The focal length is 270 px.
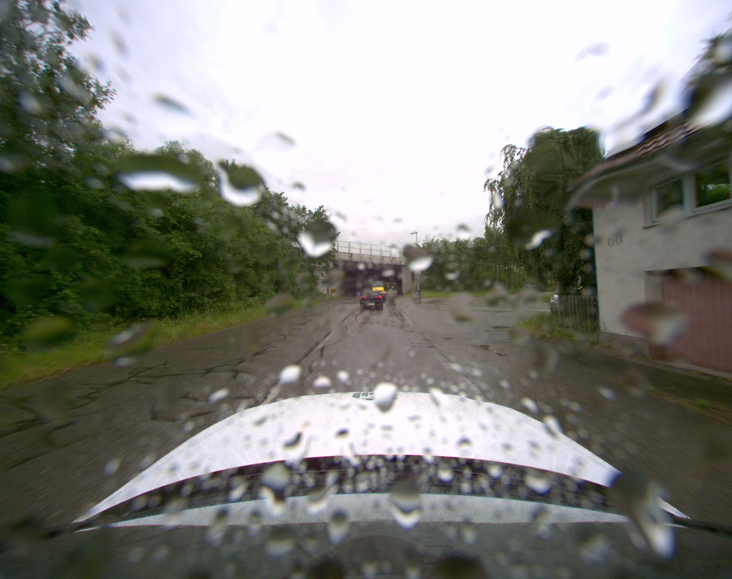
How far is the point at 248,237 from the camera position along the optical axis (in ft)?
66.7

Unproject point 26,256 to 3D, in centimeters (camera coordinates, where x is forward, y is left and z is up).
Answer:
(695, 874, 77)

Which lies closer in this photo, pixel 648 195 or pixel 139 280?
pixel 648 195

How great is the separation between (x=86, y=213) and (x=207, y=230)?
3.76m

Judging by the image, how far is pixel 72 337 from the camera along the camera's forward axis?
7.91 m

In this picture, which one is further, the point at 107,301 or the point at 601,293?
the point at 107,301

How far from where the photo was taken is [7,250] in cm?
636

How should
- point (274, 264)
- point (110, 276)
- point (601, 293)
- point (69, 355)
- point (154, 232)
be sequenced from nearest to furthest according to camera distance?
point (69, 355), point (601, 293), point (110, 276), point (154, 232), point (274, 264)

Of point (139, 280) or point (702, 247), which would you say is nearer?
point (702, 247)

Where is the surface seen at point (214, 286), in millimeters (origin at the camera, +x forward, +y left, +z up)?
(15094, 8623, 64)

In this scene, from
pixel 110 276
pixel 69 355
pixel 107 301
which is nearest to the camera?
pixel 69 355

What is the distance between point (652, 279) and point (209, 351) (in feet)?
34.3

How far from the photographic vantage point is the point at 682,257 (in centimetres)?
527

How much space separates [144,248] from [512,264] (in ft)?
52.5

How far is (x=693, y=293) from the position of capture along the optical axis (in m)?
5.37

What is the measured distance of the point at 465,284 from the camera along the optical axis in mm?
58595

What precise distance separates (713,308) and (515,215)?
5481 millimetres

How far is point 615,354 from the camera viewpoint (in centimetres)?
626

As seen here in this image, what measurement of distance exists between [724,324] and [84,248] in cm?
1566

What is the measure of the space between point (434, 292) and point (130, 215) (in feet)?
144

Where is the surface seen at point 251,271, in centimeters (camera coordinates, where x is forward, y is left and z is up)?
(1886, 824, 111)

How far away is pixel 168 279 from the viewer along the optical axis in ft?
38.0

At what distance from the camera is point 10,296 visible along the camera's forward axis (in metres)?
7.45
